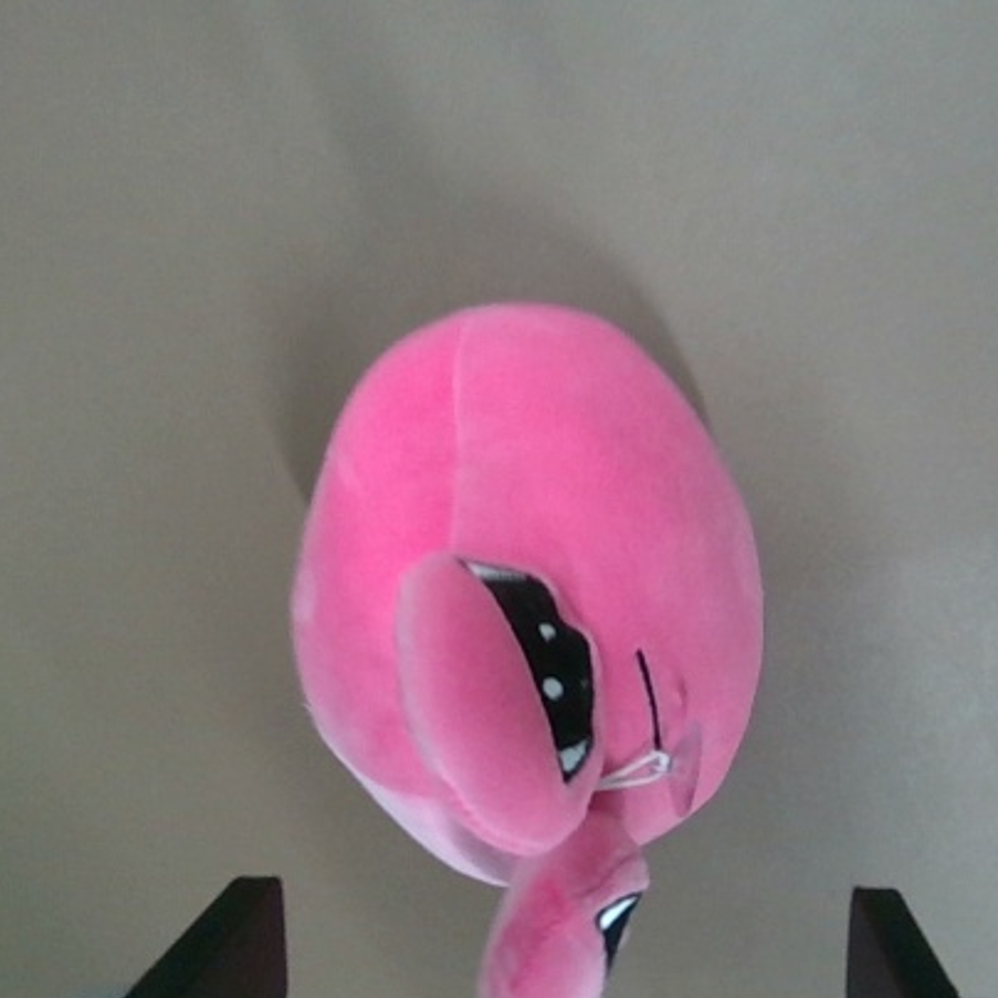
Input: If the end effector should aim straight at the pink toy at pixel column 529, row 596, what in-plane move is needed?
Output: To aim the arm at the pink toy at pixel column 529, row 596, jog it 0.9 cm to the left and 5.7 cm up.
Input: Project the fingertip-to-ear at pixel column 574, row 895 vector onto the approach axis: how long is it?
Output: The remaining forward travel before the fingers are even with the ear at pixel column 574, row 895 is 4.3 cm.
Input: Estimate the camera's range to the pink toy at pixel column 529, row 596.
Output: The pink toy at pixel column 529, row 596 appears at a camera distance of 18.9 cm.
